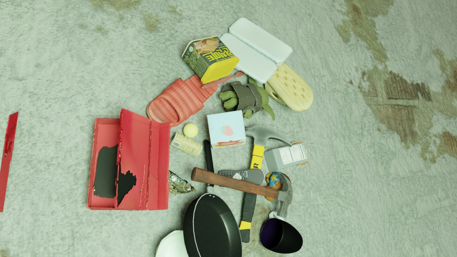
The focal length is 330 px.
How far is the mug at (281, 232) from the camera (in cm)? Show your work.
Edges: (263, 223), (297, 251)
Actual size ≈ 12.1 cm
Size in the image = sqrt((297 - 263)^2 + (251 - 223)^2) = 44 px
Distance from the camera = focal length * actual size / size in the image = 330 * 12.1 / 44 = 90.8 cm
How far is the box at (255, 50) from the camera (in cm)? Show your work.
Edges: (222, 34), (276, 70)
Actual size ≈ 20.1 cm
Size in the image = sqrt((276 - 222)^2 + (70 - 34)^2) = 65 px
Distance from the camera = focal length * actual size / size in the image = 330 * 20.1 / 65 = 102.0 cm
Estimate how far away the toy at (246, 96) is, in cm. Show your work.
Edges: (218, 96), (268, 96)
Actual size ≈ 14.6 cm
Size in the image = 268 - 218 = 50 px
Distance from the camera = focal length * actual size / size in the image = 330 * 14.6 / 50 = 96.4 cm
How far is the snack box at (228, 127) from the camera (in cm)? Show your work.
Edges: (208, 132), (244, 126)
Actual size ≈ 9.7 cm
Size in the image = sqrt((244 - 208)^2 + (132 - 126)^2) = 36 px
Distance from the camera = focal length * actual size / size in the image = 330 * 9.7 / 36 = 88.9 cm
